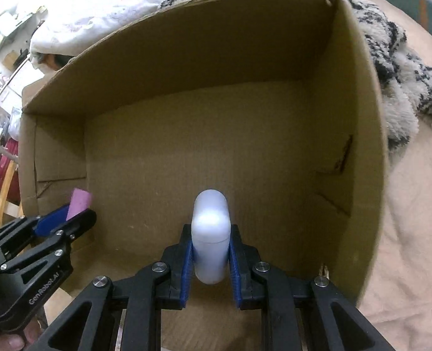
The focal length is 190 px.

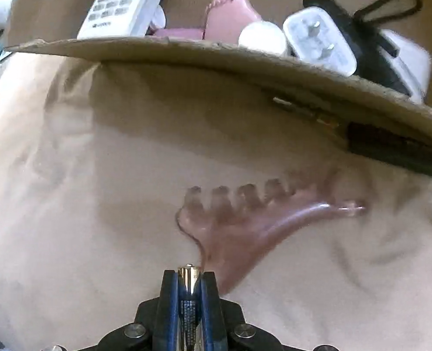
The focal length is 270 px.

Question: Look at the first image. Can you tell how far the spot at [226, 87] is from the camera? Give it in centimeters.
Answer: Around 15.5 cm.

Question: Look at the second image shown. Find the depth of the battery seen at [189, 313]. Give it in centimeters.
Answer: Looks like 9.8 cm.

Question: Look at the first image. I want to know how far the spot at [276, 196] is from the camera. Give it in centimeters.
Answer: About 15.7 cm.

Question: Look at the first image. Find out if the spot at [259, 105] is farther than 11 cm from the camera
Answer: Yes.

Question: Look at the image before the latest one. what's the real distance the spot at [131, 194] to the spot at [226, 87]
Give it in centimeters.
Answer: That's roughly 14.7 cm.

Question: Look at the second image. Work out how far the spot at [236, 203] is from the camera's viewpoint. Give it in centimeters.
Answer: Somewhere near 14.2 cm.

